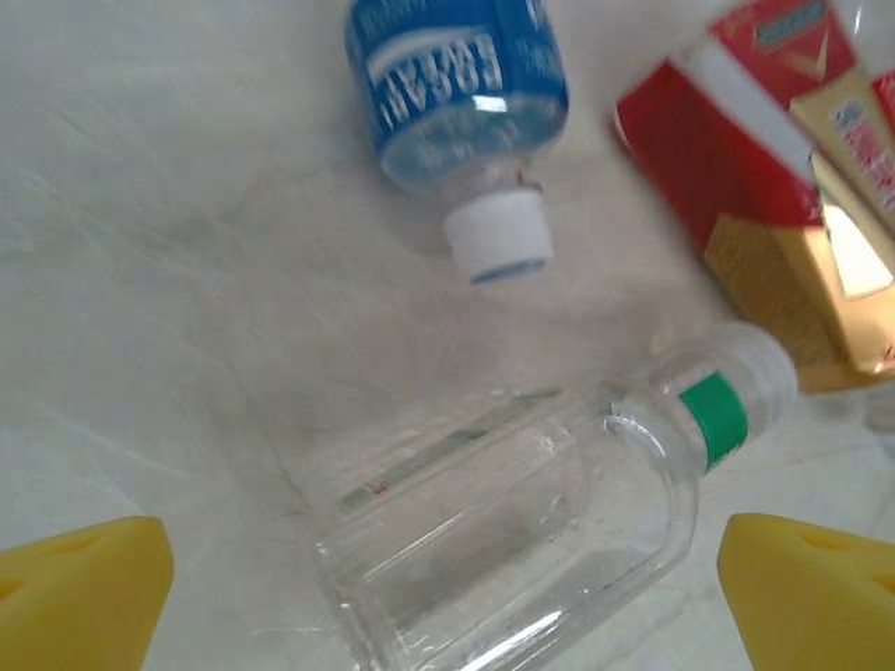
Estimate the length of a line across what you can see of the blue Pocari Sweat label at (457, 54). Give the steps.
Real size ≈ 5.8 cm
Edges: (357, 78), (553, 32)
Apparent size = √((553 − 357)² + (78 − 32)²) = 201 px
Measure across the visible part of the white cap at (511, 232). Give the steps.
Real size ≈ 2.9 cm
Edges: (452, 246), (546, 225)
Apparent size = √((546 − 452)² + (246 − 225)²) = 96 px
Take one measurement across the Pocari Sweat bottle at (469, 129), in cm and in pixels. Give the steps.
Real size ≈ 5.8 cm
Edges: (377, 153), (568, 105)
Apparent size = √((568 − 377)² + (153 − 105)²) = 197 px
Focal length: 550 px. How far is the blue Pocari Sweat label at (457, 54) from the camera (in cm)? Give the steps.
Depth = focal length × real size / apparent size = 550 × 5.8 / 201 = 15.9 cm
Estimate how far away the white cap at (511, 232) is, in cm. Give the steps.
Depth = focal length × real size / apparent size = 550 × 2.9 / 96 = 16.6 cm
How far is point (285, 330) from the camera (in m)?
0.18
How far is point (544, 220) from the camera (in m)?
0.17
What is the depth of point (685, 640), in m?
0.20
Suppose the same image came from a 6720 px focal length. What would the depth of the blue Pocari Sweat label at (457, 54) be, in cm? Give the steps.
Depth = focal length × real size / apparent size = 6720 × 5.8 / 201 = 193.9 cm
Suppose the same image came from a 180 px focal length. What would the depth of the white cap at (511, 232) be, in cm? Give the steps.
Depth = focal length × real size / apparent size = 180 × 2.9 / 96 = 5.4 cm
